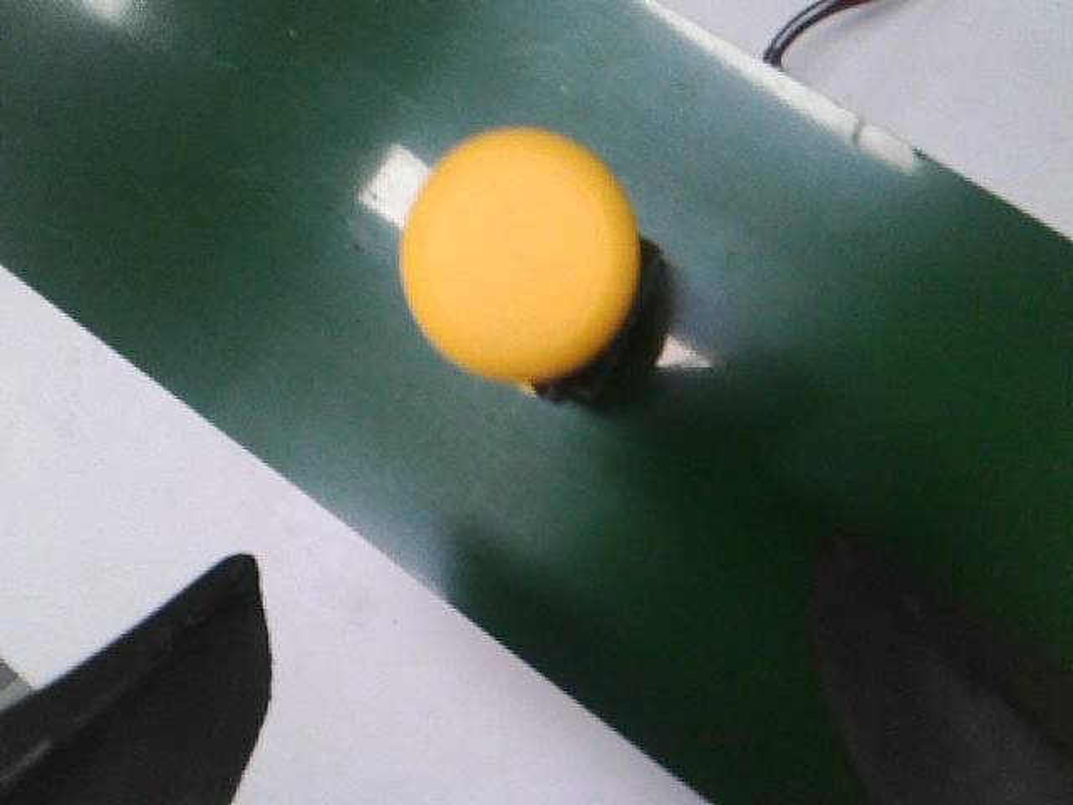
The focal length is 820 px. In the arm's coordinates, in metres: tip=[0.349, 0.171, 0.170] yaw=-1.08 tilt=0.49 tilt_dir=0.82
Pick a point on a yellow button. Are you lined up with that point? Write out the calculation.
Yellow button: pixel (520, 238)
Where the gripper would land: (600, 551)
Offset right in the picture ≈ -0.001 m
Offset up in the picture ≈ 0.053 m
Picture right, in the arm's axes = (cos(yaw), sin(yaw)) = (cos(-1.08), sin(-1.08)) = (0.471, -0.882)
Picture up, in the arm's axes = (-sin(yaw), cos(yaw)) = (0.882, 0.471)
Move = offset right × picture right + offset up × picture up = -0.001 × (0.471, -0.882) + 0.053 × (0.882, 0.471) = (0.046, 0.026) m
Goal = tip + move = (0.349, 0.171) + (0.046, 0.026) = (0.395, 0.197) m
Length of the move = √(0.046² + 0.026²) = 0.053 m
Lined up (within 0.02 m)? 0.053 ≥ 0.02, so no
